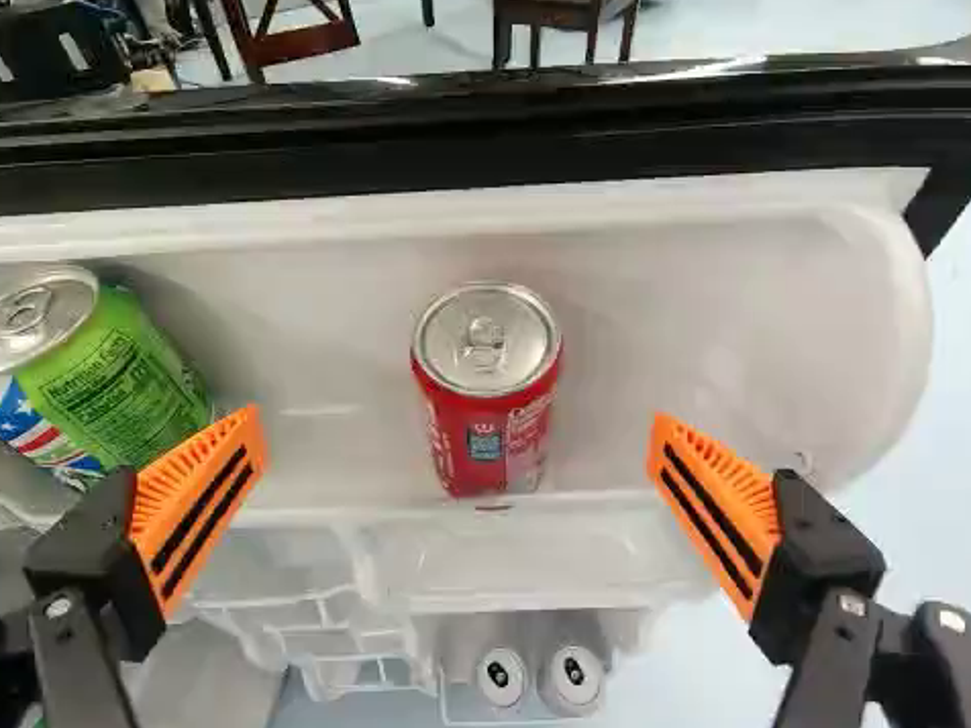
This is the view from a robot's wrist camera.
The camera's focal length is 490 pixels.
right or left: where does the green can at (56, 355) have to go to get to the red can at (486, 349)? Right.
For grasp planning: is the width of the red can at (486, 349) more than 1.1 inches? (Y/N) Y.
